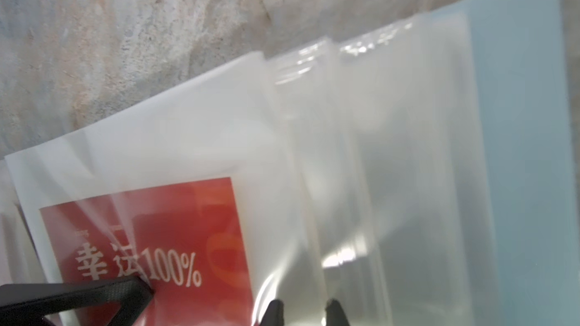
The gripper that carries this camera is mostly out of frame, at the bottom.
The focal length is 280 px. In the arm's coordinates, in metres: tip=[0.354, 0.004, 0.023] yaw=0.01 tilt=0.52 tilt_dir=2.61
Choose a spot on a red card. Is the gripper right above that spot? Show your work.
Red card: at (176, 243)
Going straight down, the gripper lands at: (315, 307)
Gap right in the picture ~ -0.070 m
Gap up in the picture ~ 0.007 m
Picture right, in the arm's axes = (cos(yaw), sin(yaw)) = (cos(0.01), sin(0.01)) = (1.000, 0.010)
Picture up, in the arm's axes = (-sin(yaw), cos(yaw)) = (-0.010, 1.000)
Move = gap right * picture right + gap up * picture up = -0.070 * (1.000, 0.010) + 0.007 * (-0.010, 1.000) = (-0.070, 0.006) m
New position = tip + move = (0.354, 0.004) + (-0.070, 0.006) = (0.284, 0.010) m
Length of the move = sqrt((-0.070)**2 + 0.006**2) = 0.070 m
Lined up (within 0.02 m)? 0.070 >= 0.02, so no
